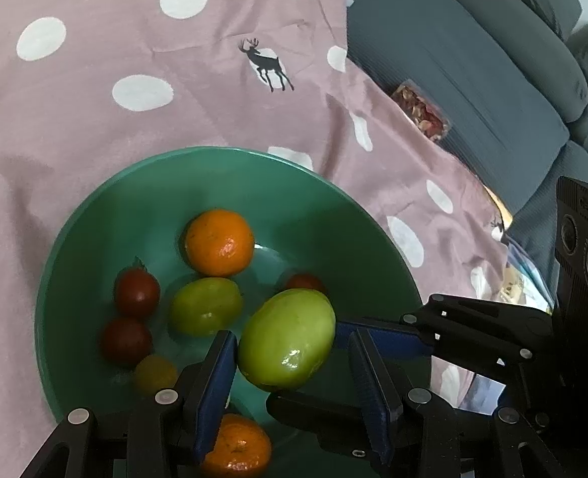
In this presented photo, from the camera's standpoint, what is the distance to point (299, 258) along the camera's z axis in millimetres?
235

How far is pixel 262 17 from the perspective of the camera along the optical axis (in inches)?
14.81

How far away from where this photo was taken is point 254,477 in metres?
0.13

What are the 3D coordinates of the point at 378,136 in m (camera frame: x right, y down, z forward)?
(0.144, -0.177, 0.497)

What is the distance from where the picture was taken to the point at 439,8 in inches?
20.02

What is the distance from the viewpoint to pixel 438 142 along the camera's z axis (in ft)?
1.68

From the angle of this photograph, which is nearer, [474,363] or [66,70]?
[474,363]

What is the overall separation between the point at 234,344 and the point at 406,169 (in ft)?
1.46

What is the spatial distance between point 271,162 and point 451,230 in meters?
0.36

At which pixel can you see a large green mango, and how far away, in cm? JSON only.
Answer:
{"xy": [288, 341], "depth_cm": 10.8}

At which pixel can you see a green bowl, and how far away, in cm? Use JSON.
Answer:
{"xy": [348, 235], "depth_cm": 20.9}

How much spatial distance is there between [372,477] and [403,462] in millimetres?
74

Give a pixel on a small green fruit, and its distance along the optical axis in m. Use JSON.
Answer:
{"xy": [205, 306], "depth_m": 0.169}

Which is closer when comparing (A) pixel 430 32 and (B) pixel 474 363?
(B) pixel 474 363

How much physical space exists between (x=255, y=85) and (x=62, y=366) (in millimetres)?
375

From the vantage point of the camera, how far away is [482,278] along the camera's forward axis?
1.332 ft

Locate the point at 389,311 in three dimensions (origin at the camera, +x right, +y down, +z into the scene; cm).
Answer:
(6.4, 4.8, 19.5)

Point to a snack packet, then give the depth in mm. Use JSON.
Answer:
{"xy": [421, 115], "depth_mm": 496}

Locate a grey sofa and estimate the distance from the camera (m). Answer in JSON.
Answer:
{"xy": [474, 64], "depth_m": 0.511}

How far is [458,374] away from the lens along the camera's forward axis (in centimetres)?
28.8

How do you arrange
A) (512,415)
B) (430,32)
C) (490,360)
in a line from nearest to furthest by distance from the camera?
(512,415)
(490,360)
(430,32)

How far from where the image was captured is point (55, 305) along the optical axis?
0.10m
